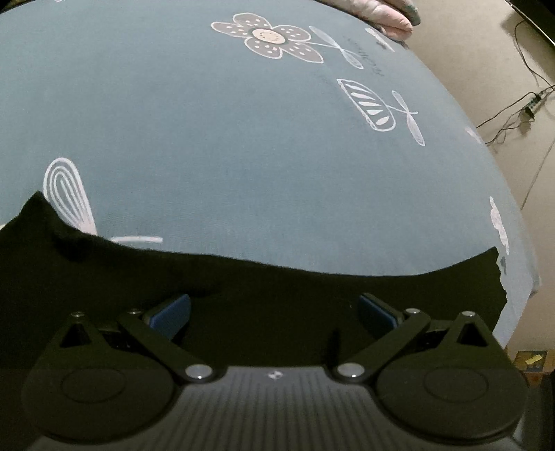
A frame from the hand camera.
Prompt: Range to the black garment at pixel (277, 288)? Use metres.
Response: 0.169m

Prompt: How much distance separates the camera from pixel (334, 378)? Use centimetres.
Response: 6.3cm

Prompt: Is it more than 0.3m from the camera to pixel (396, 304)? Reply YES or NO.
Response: NO

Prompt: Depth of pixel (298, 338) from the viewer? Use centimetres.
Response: 15.6cm

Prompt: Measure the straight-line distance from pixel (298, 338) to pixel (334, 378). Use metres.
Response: 0.097m

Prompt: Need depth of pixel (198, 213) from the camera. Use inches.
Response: 6.9in

